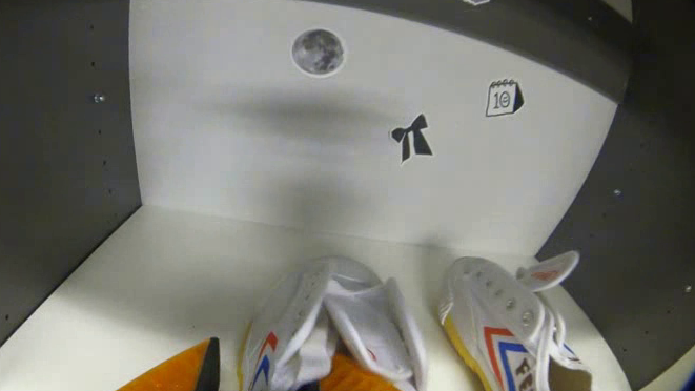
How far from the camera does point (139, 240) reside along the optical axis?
24.5 centimetres

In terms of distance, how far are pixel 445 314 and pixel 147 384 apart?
0.20 metres

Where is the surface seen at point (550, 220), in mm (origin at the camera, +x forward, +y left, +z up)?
(367, -259, -32)

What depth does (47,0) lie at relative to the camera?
9.4cm

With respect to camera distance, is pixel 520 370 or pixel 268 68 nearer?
pixel 520 370

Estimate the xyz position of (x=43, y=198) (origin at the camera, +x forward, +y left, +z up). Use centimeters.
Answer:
(13.9, 17.8, -0.1)

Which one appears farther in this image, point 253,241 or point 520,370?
point 253,241

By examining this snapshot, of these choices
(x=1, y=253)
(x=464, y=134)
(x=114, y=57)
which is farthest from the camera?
(x=464, y=134)

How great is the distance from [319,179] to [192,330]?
7.17 inches

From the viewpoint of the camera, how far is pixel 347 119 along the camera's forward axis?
26.9 centimetres

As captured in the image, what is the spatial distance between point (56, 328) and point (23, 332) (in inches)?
0.96

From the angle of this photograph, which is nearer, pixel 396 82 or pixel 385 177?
pixel 396 82

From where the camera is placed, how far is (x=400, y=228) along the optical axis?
1.146 feet

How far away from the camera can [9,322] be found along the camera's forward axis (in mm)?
103

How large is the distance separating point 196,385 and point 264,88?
0.760ft

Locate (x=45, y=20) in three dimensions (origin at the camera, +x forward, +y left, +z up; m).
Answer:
(0.101, 0.152, 0.113)

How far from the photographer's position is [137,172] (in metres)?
0.28

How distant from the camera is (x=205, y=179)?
292 millimetres

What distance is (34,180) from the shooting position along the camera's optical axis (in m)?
0.13

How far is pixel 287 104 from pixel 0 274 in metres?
0.24

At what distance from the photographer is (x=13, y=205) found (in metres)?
0.11

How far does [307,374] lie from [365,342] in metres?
0.03

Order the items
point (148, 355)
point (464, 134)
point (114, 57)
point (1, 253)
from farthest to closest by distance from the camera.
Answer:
point (464, 134), point (114, 57), point (148, 355), point (1, 253)
